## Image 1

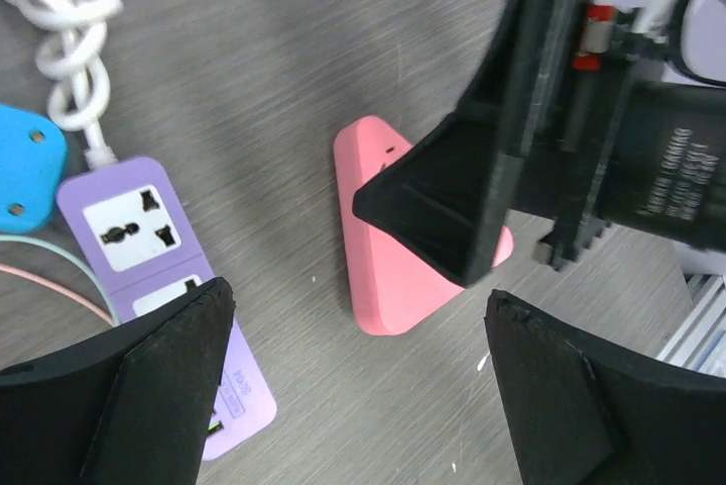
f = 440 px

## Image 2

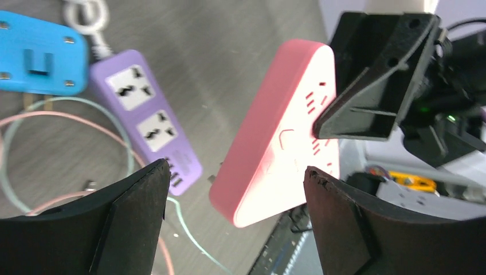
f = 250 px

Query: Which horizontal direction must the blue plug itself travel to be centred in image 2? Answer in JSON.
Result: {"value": "right"}
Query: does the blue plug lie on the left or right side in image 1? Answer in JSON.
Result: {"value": "left"}
